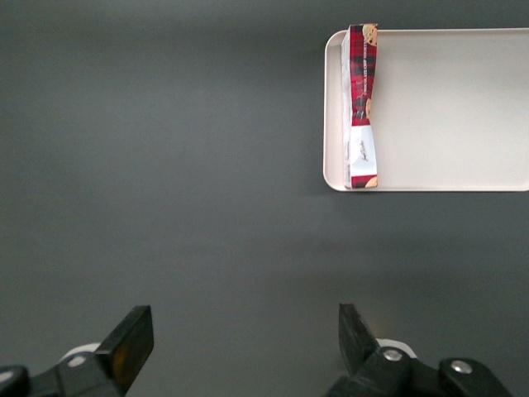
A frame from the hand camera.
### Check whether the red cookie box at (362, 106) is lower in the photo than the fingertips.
no

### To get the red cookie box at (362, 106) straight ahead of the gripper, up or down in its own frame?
up

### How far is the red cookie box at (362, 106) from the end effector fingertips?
40.3 centimeters

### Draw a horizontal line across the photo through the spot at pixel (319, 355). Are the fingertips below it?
no

